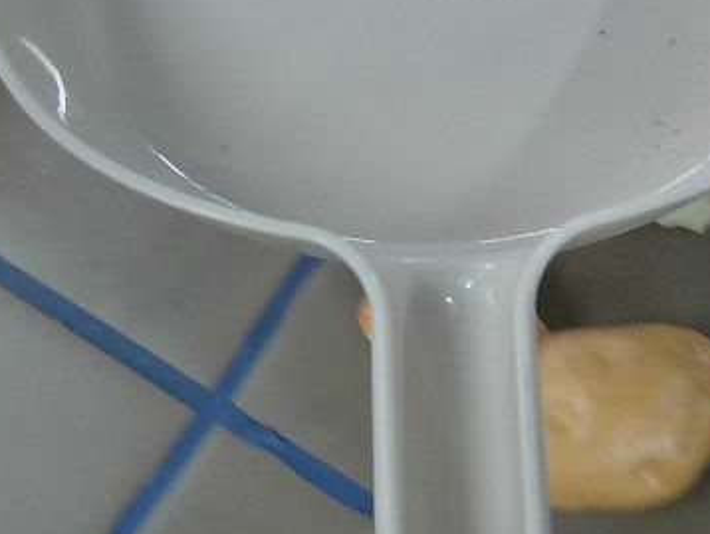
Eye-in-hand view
Of the surface at <22, 270> and the surface at <290, 86>, the one nearer the lens is the surface at <290, 86>.
In the depth comparison of the surface at <449, 201> and the surface at <217, 380>, the closer one is the surface at <449, 201>.
The surface at <209, 362> lies at roughly 36.6 cm from the camera.
By my estimate, the surface at <179, 505> is 36.3 cm from the camera.
